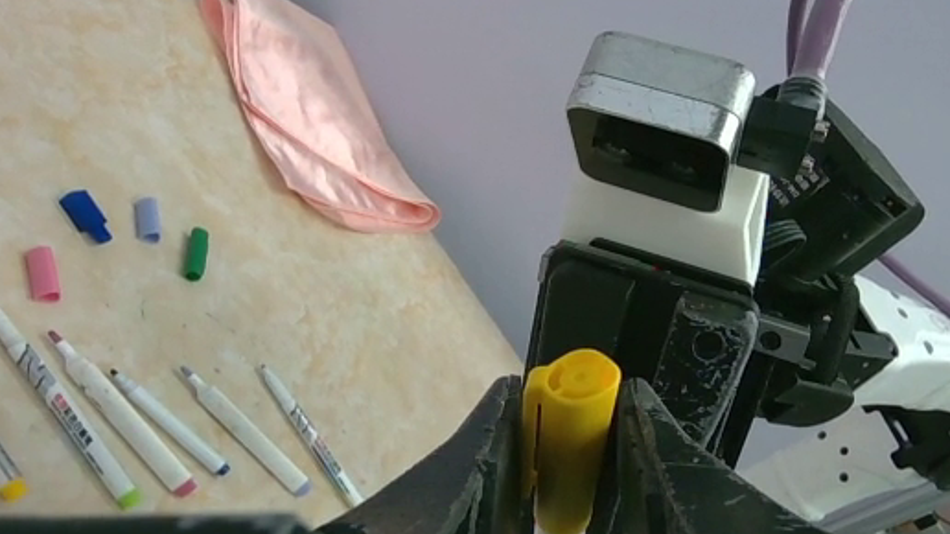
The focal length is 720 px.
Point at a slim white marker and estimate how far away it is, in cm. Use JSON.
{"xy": [210, 396], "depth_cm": 44.2}
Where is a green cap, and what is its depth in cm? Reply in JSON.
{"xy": [197, 243], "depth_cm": 49.7}
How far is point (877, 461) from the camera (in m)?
0.521
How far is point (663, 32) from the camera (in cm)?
79.0
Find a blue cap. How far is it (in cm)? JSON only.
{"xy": [78, 203], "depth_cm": 42.8}
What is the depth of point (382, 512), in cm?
8.0
